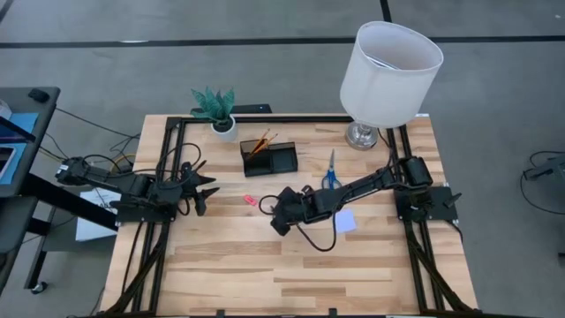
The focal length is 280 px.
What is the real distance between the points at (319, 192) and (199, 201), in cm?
37.5
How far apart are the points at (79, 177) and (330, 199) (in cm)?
72.6
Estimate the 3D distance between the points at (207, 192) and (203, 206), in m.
0.07
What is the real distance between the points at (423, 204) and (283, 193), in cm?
44.9
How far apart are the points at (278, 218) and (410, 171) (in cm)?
37.1
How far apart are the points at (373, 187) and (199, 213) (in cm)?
53.1
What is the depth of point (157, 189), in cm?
77.6
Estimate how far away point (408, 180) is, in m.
0.70
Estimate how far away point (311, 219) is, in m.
0.77
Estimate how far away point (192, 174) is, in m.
0.86
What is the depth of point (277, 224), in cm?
87.4
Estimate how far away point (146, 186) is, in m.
0.83
